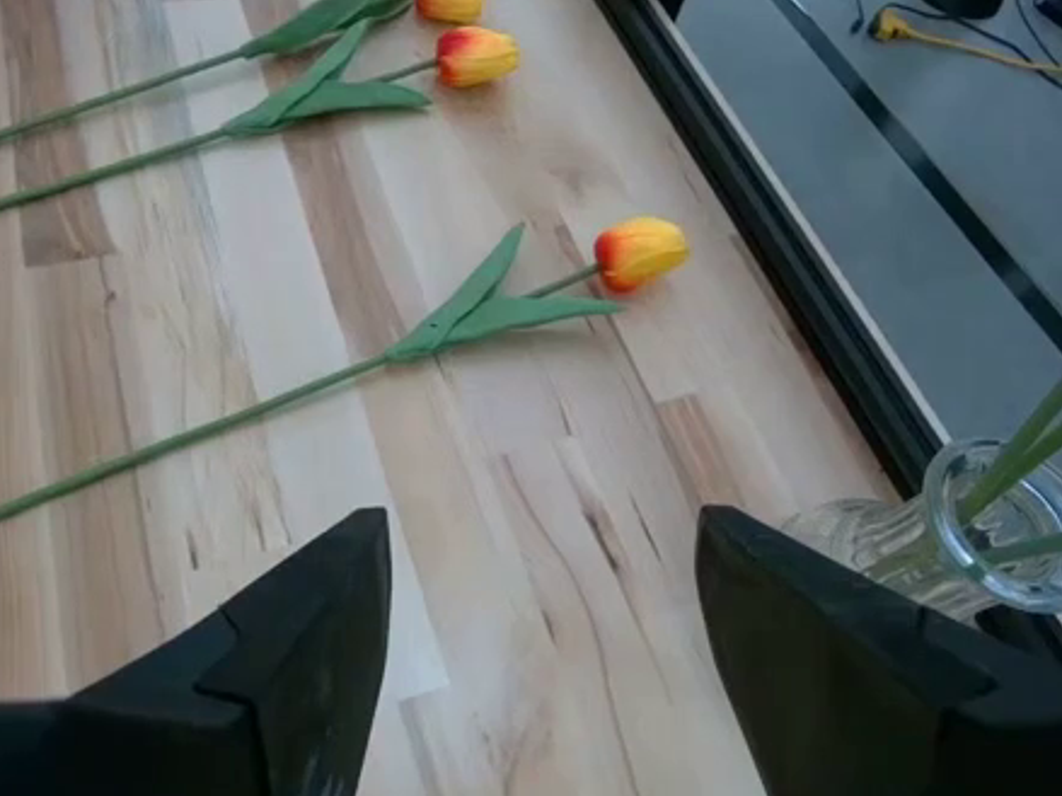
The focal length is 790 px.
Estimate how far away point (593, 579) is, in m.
0.32
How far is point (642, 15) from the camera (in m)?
0.49
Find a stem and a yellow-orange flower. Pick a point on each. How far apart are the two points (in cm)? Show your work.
Stem: at (114, 95), depth ≈ 41.6 cm
Yellow-orange flower: at (642, 247), depth ≈ 37.8 cm
Offset across the image ≈ 28.7 cm
Depth offset = 41.6 - 37.8 = 3.8 cm
Straight-line distance = √(offset across the image² + depth offset²) = √(28.7² + 3.8²) = 29.0 cm
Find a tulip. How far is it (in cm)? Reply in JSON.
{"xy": [458, 10], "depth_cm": 47.5}
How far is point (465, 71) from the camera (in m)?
0.44
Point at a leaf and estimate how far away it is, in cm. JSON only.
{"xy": [335, 15], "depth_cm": 45.6}
